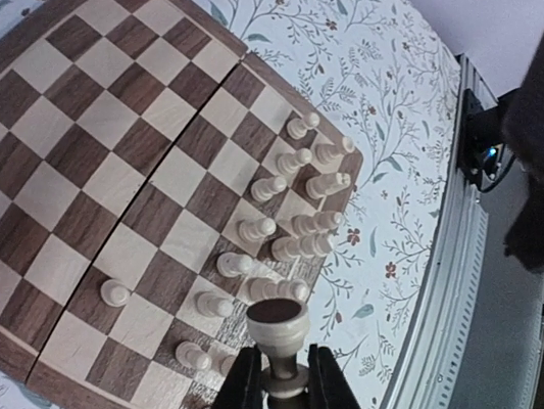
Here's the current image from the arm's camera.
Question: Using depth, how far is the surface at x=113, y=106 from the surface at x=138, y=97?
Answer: Around 1.8 cm.

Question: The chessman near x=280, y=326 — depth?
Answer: The camera is 8.2 cm from the chessman near x=280, y=326.

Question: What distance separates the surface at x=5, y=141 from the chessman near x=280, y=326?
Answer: My estimate is 18.7 cm.

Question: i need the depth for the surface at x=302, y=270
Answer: Estimated at 25.5 cm.

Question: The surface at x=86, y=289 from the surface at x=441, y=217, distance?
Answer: It comes to 40.8 cm.

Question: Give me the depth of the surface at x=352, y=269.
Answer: I'd estimate 31.6 cm.

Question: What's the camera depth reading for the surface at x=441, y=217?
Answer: 41.8 cm, roughly.

